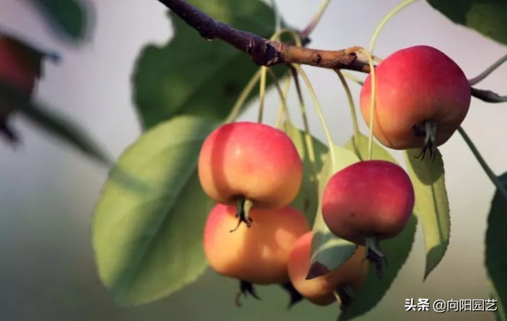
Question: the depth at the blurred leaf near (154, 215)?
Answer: 35.0 centimeters

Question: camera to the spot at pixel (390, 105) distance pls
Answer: 28.9 centimeters

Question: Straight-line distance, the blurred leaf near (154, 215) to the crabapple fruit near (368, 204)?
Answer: 9.5 centimeters

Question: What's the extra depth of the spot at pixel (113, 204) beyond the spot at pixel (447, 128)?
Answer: 6.1 centimeters

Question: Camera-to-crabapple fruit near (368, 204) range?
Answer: 27.6 centimeters

